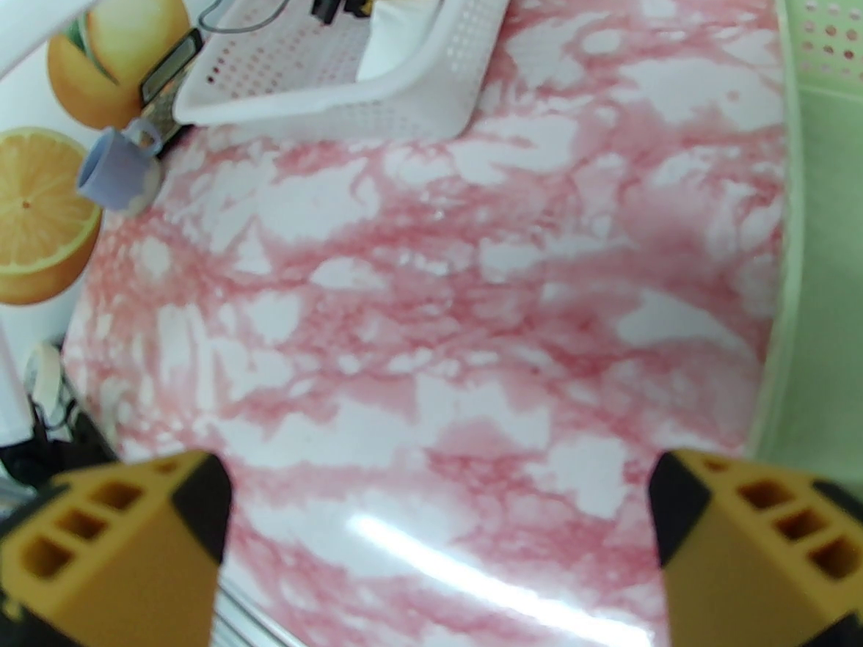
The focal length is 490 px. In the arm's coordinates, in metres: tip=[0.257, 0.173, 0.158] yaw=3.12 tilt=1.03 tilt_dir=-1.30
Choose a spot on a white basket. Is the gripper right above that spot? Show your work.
White basket: at (282, 81)
Going straight down, the gripper lands at: (585, 481)
Offset right in the picture ≈ -0.221 m
Offset up in the picture ≈ 0.341 m
Picture right, in the arm's axes = (cos(yaw), sin(yaw)) = (cos(3.12), sin(3.12)) = (-1.000, 0.022)
Picture up, in the arm's axes = (-sin(yaw), cos(yaw)) = (-0.022, -1.000)
Move = offset right × picture right + offset up × picture up = -0.221 × (-1.000, 0.022) + 0.341 × (-0.022, -1.000) = (0.213, -0.346) m
Goal = tip + move = (0.257, 0.173) + (0.213, -0.346) = (0.470, -0.173) m
Length of the move = √(0.213² + (-0.346)²) = 0.406 m
Lined up (within 0.02 m)? 0.406 ≥ 0.02, so no
